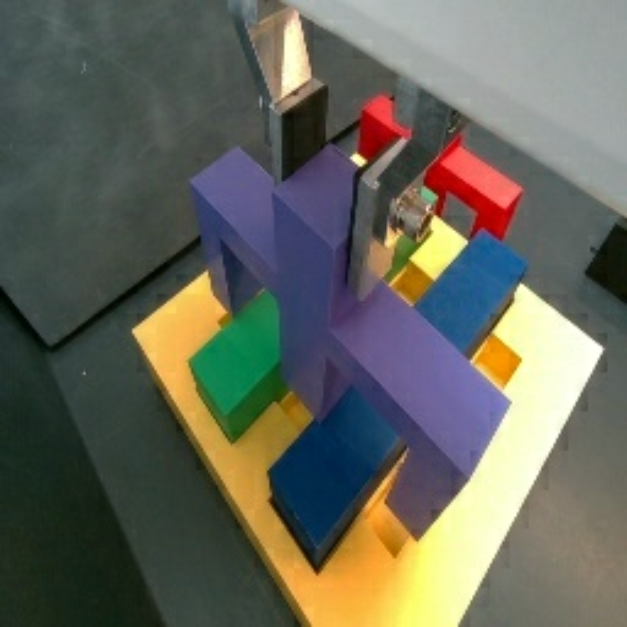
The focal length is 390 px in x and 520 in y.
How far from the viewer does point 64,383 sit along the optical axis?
1.006ft

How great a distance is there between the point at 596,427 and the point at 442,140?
281mm

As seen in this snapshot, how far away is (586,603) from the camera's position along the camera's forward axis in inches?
9.21

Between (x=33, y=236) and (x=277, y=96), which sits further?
(x=33, y=236)

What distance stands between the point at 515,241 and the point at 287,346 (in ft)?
0.995

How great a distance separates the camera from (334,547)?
0.645ft

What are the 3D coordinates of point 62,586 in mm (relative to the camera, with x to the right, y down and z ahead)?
(-114, 95, 178)

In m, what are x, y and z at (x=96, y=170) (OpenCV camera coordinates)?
(-0.180, -0.094, 0.327)

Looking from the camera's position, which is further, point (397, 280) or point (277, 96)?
point (397, 280)

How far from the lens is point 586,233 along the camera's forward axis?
1.275 feet

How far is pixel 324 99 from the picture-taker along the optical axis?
0.446 feet

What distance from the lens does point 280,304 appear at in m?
0.171

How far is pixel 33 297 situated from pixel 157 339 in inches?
5.11

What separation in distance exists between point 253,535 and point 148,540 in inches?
3.44

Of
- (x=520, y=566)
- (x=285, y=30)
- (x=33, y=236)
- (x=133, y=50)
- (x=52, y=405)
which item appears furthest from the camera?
(x=133, y=50)

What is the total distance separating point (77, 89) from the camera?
1.044 ft

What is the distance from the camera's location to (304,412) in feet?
0.884

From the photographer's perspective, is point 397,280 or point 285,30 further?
point 397,280

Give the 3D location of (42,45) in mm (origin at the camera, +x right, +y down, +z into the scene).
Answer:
(-212, -164, 306)

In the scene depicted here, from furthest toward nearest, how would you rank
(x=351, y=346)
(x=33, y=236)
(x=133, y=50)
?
(x=133, y=50) > (x=33, y=236) > (x=351, y=346)

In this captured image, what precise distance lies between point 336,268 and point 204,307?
0.167m

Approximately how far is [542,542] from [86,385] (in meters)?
0.344

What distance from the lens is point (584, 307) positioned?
1.125 feet
